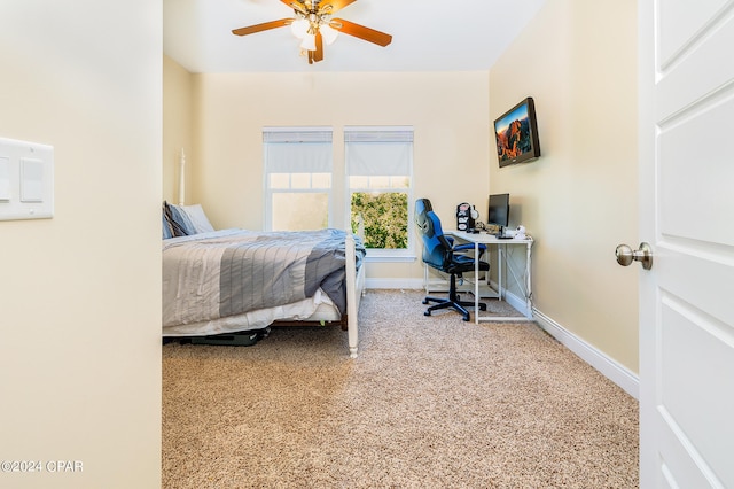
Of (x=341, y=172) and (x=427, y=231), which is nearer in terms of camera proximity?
(x=427, y=231)

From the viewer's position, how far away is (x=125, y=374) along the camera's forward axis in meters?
0.69

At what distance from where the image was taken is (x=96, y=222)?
0.61 metres

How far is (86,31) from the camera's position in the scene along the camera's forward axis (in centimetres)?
58

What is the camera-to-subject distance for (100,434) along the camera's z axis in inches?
24.5

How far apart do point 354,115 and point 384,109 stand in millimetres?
393

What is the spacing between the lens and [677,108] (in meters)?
0.62

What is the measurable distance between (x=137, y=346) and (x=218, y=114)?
4.17m

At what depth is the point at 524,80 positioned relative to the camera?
3.08 metres

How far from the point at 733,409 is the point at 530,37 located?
3.45 meters

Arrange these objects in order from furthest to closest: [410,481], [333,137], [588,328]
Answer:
1. [333,137]
2. [588,328]
3. [410,481]

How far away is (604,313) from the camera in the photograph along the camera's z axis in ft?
6.60

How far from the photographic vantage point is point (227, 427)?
4.90 ft

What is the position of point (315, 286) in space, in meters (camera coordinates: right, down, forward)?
(-0.34, 0.28, 2.13)

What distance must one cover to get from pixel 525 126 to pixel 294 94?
2.82m

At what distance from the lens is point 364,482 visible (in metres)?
1.18

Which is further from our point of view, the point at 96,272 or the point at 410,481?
the point at 410,481

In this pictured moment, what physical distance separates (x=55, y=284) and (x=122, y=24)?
0.53 metres

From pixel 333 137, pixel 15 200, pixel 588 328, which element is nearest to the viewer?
pixel 15 200

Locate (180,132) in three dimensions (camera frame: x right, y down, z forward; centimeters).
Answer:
(-229, -137, 391)

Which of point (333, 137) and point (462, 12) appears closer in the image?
point (462, 12)

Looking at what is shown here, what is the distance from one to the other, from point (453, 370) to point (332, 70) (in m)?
3.73

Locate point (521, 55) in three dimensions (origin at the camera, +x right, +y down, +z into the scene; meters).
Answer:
(1.53, -1.87, 3.15)
